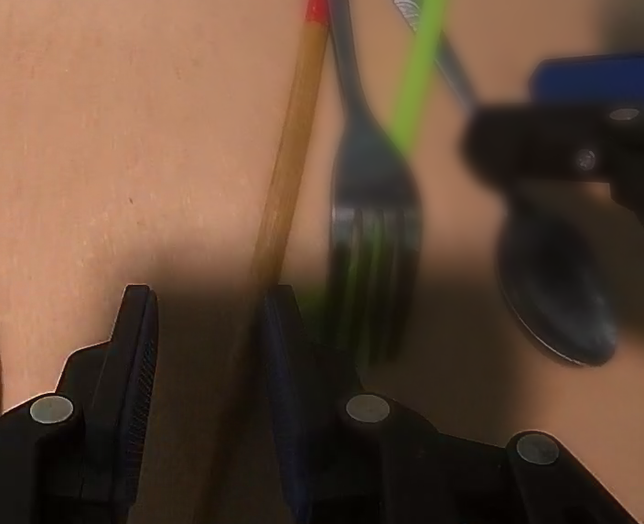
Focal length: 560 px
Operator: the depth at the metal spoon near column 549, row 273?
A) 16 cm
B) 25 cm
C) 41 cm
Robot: A
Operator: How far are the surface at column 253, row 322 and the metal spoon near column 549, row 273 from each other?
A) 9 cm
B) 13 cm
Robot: A
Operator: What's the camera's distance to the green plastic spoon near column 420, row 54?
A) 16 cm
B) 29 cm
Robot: A
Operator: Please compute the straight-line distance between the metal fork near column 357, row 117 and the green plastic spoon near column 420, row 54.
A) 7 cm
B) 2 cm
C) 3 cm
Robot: C
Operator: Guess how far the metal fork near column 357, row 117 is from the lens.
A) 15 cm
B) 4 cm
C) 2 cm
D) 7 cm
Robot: A
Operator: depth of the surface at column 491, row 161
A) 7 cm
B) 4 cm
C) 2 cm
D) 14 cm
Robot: D
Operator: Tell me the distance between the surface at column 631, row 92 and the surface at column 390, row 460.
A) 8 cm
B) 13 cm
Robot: B
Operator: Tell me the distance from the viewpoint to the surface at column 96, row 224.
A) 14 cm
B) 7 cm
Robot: A
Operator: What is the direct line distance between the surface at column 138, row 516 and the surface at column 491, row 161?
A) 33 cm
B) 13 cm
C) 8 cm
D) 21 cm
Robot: B
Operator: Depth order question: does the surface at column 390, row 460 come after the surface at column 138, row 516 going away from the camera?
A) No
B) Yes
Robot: A
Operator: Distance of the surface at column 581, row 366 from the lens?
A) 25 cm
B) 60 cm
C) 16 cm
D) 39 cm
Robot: C
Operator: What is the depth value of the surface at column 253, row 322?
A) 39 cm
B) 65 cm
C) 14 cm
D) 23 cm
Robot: C
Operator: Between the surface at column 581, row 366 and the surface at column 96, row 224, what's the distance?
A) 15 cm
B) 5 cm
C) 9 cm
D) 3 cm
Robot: A
